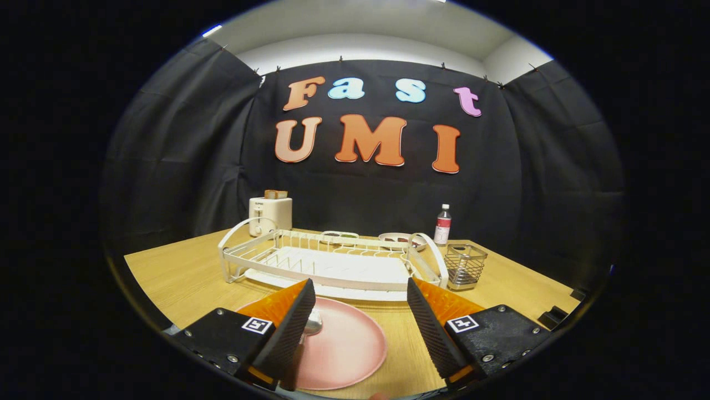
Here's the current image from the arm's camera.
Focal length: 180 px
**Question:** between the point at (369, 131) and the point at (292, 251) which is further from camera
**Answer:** the point at (369, 131)

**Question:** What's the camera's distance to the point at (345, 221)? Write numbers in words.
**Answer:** nine hundred five millimetres

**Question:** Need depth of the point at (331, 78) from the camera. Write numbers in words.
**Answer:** eight hundred seventy-nine millimetres

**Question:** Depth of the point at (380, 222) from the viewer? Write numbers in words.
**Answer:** eight hundred eighty-eight millimetres

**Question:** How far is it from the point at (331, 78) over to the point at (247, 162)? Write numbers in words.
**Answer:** eight hundred twenty-six millimetres

